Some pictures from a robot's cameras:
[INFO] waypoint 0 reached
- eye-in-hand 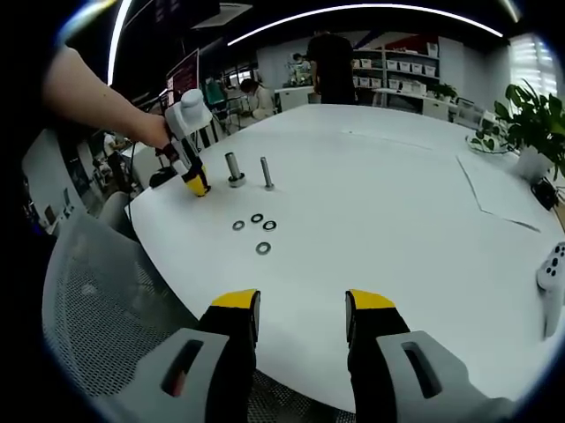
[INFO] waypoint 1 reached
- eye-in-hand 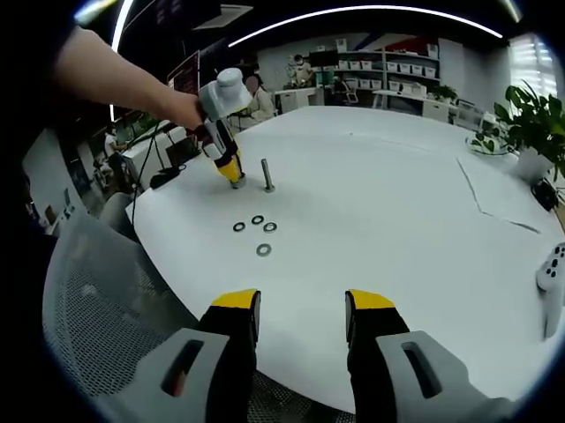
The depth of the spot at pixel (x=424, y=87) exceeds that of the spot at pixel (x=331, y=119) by 1257 mm.
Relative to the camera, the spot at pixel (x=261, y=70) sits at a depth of 4515 mm.
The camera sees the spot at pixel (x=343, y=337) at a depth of 133 mm.
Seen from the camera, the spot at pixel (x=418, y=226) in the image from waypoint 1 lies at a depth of 217 mm.
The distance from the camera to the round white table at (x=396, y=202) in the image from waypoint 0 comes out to 257 mm.
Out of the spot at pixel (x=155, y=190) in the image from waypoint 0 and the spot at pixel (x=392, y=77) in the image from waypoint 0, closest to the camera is the spot at pixel (x=155, y=190) in the image from waypoint 0.
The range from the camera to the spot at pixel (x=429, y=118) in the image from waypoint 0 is 702 mm.
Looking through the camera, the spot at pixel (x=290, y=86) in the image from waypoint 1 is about 4183 mm away.
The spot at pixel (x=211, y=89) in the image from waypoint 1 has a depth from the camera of 212 mm.
